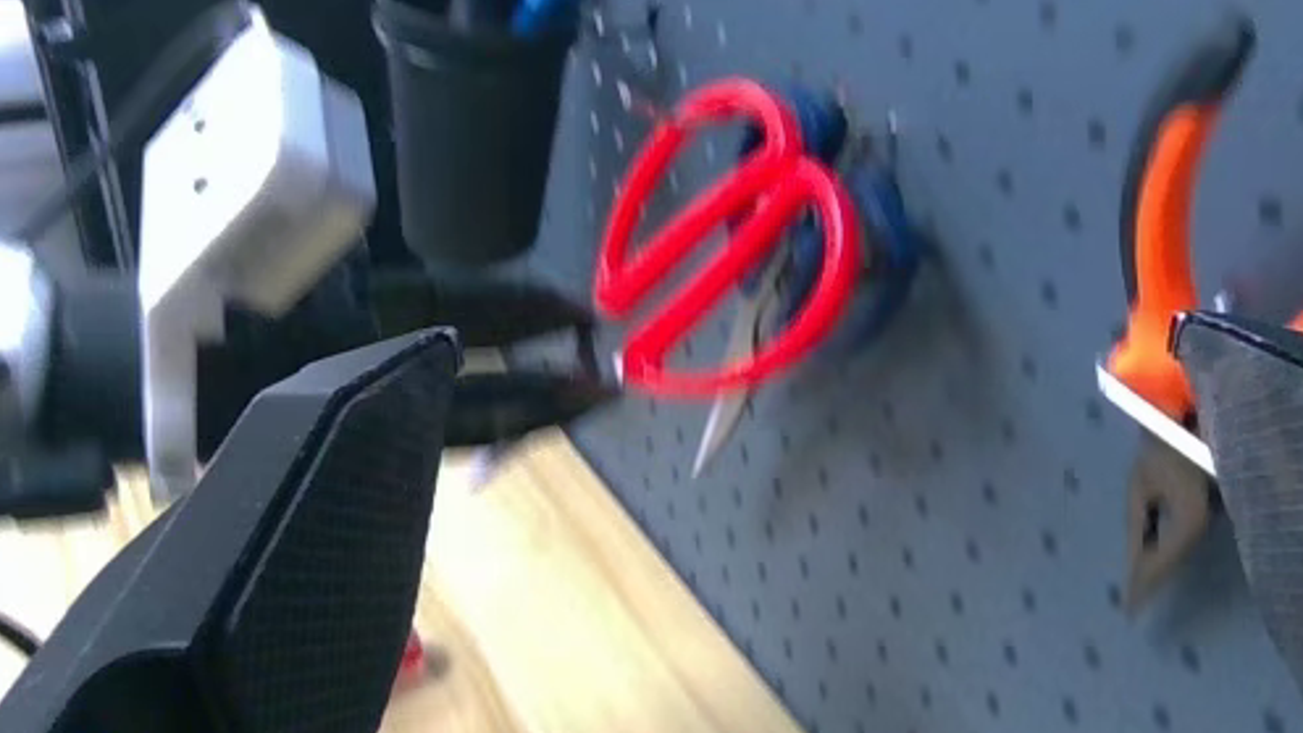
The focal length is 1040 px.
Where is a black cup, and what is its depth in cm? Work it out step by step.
Position in the image: (479, 95)
Opposite edges: (392, 115), (555, 115)
Size in the image = 555 − 392 = 163 px
Actual size ≈ 6.5 cm
Depth = focal length × actual size / size in the image = 1040 × 6.5 / 163 = 41.5 cm
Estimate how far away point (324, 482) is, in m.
0.07
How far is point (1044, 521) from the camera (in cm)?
29.4
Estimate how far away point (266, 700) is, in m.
0.07
